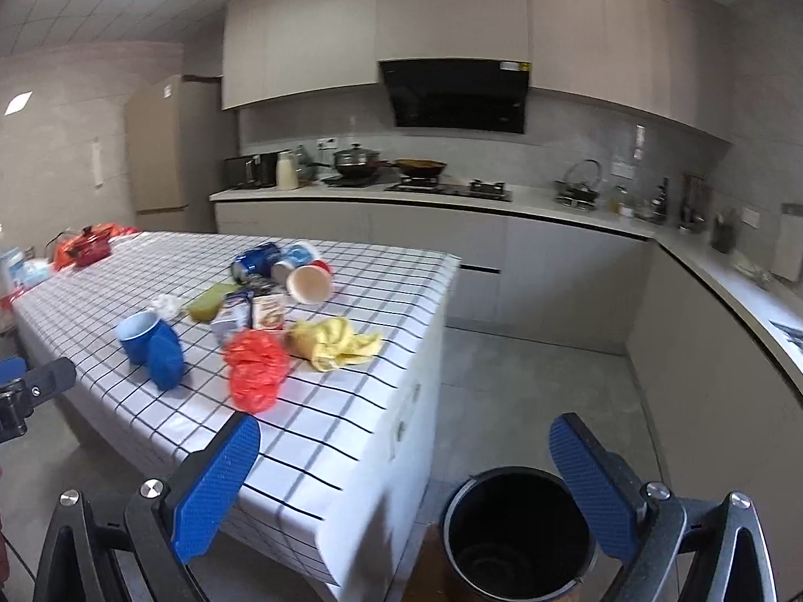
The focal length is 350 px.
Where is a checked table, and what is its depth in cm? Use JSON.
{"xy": [345, 422], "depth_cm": 33.9}
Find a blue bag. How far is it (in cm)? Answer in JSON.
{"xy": [166, 359], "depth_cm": 35.4}
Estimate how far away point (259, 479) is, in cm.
26.6
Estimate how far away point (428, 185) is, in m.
2.020
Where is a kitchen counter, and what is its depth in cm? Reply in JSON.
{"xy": [570, 209], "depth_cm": 173.2}
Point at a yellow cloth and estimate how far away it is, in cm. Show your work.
Pixel: (333, 344)
Edges: (331, 316), (338, 369)
Apparent size = √((338 − 331)² + (369 − 316)²) = 53 px
Real size ≈ 6.5 cm
Depth = focal length × real size / apparent size = 350 × 6.5 / 53 = 42.9 cm
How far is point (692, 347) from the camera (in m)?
1.031
